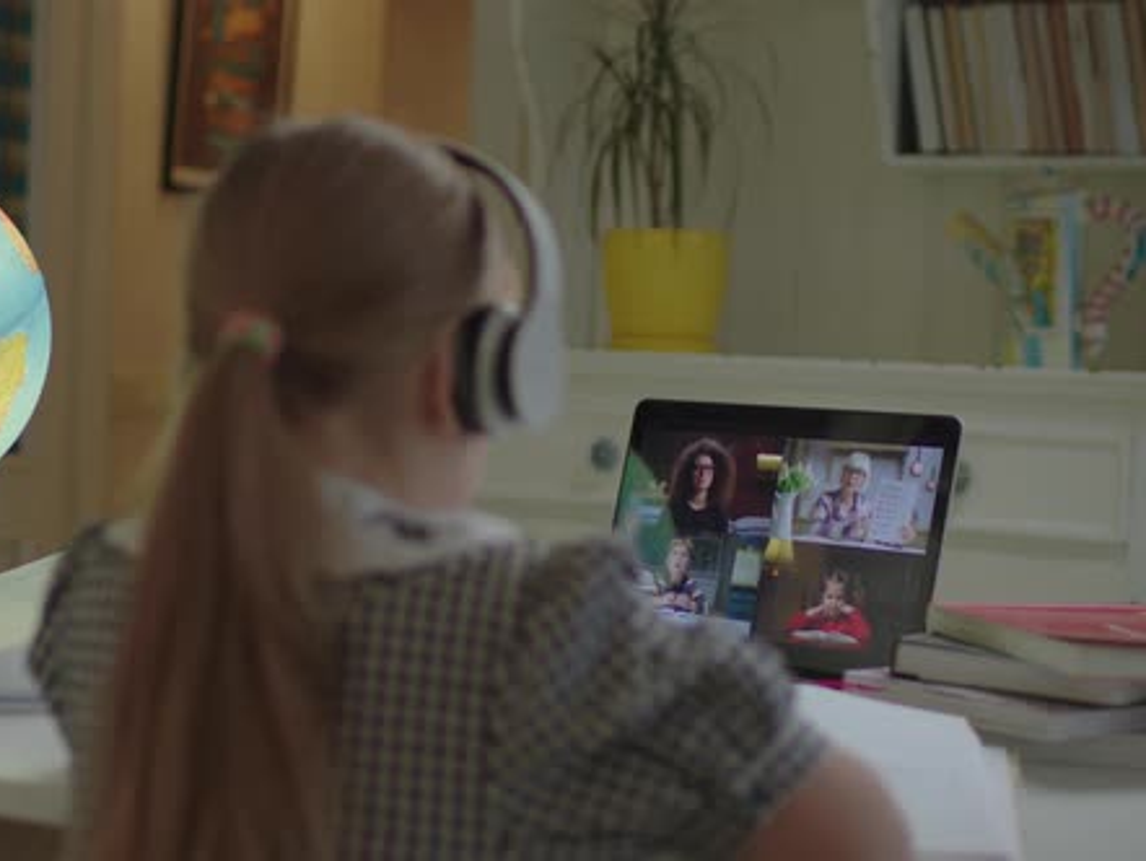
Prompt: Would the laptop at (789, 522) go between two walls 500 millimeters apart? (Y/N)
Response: Y.

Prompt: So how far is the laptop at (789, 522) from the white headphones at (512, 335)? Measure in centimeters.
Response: 83

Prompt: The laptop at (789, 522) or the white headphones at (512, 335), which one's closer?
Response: white headphones

